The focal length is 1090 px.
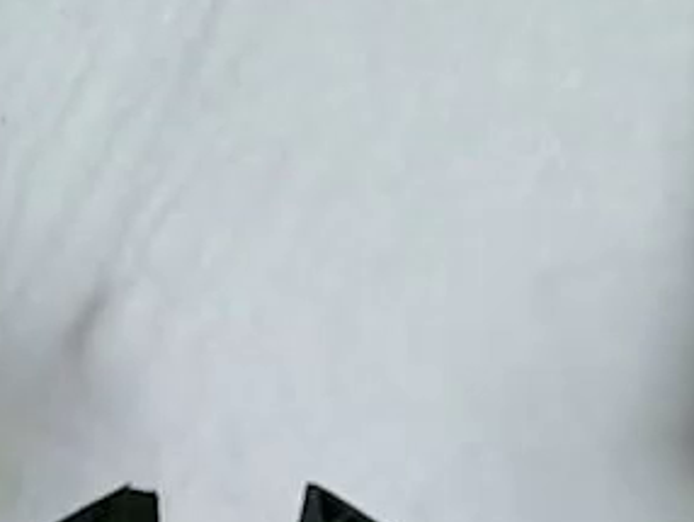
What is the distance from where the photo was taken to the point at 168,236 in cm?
18.7

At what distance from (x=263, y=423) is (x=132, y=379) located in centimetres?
2.3

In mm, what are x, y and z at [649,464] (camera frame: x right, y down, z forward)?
(51, 35, 190)

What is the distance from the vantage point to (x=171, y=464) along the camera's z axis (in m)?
0.173

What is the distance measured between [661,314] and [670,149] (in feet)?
0.105

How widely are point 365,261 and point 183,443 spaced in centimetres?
4.5

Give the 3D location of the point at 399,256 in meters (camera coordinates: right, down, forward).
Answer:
(0.009, -0.001, 0.194)

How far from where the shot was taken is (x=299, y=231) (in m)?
0.192

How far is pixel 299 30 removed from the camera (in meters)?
0.206

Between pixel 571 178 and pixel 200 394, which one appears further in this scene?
pixel 571 178

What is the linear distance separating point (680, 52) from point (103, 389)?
12.6cm

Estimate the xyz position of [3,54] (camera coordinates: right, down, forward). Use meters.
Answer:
(-0.061, -0.037, 0.192)

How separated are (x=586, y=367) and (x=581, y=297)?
0.042 ft

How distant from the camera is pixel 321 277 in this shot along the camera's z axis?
0.190 metres

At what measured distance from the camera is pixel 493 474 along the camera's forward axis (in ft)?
0.603

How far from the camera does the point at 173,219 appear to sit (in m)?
0.188

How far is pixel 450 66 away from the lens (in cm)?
20.9

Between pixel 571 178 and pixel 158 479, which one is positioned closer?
pixel 158 479

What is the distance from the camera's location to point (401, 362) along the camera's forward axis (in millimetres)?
187

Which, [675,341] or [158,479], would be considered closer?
[158,479]

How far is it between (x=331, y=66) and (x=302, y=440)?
0.069 meters
